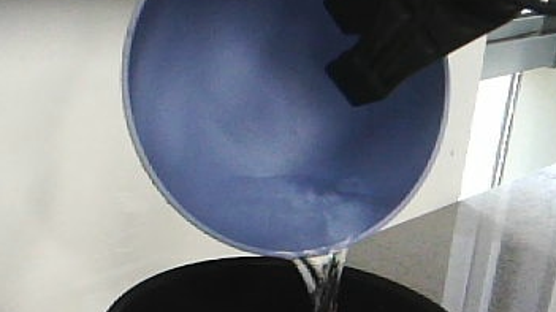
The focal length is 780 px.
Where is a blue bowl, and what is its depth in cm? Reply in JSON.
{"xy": [247, 138], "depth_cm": 38.8}
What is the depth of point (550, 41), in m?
1.576
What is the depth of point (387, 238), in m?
0.831
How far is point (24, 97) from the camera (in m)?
0.501
